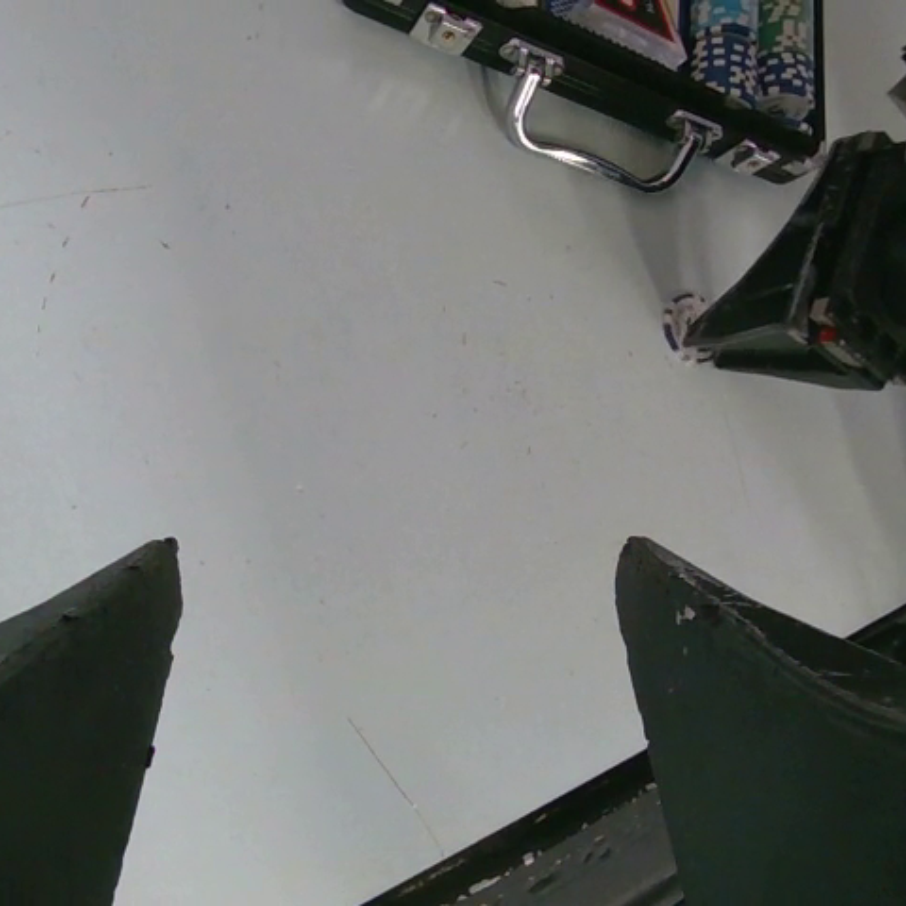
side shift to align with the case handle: Right: 69 millimeters
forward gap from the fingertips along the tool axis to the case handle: 316 millimeters
